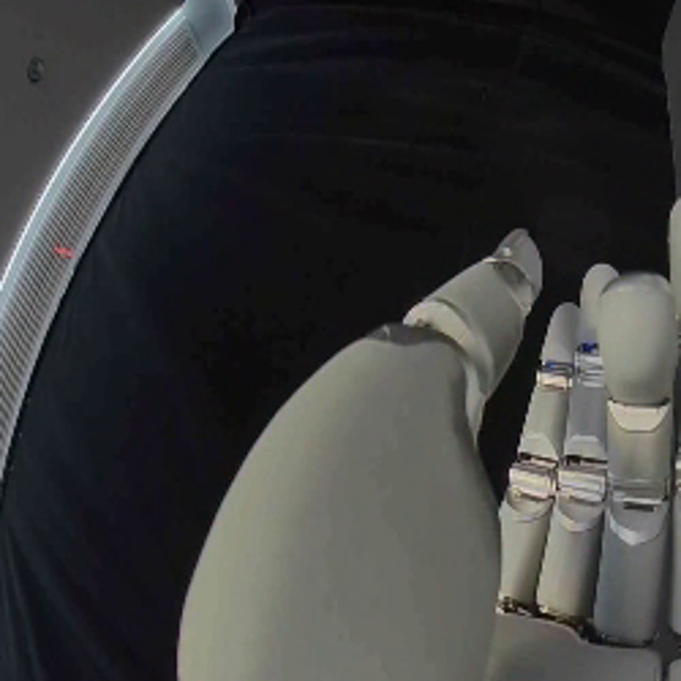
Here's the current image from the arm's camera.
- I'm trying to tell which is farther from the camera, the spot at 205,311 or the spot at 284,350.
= spot at 205,311
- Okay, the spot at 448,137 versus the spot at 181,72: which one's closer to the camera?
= spot at 448,137
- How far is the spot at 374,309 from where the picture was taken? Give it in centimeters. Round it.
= 75
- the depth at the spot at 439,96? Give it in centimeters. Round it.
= 97
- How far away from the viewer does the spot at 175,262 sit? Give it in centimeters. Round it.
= 104
